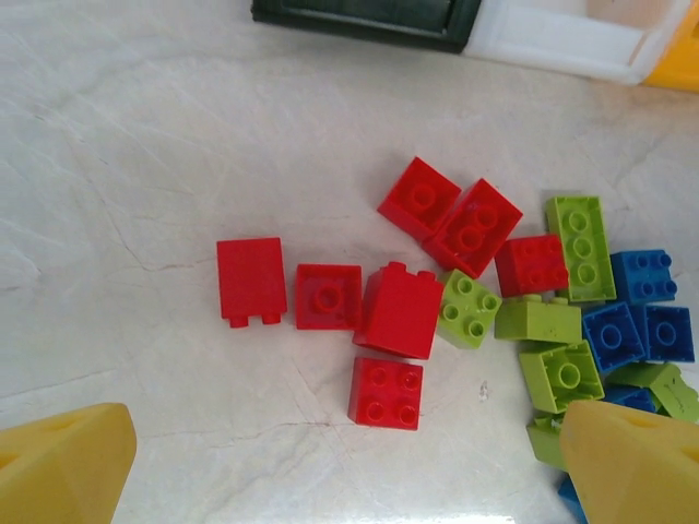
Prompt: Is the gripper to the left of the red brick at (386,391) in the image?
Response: yes

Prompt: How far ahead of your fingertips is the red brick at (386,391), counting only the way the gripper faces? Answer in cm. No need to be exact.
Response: 9

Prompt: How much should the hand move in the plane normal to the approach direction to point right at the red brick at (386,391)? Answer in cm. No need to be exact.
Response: right by 2, down by 8

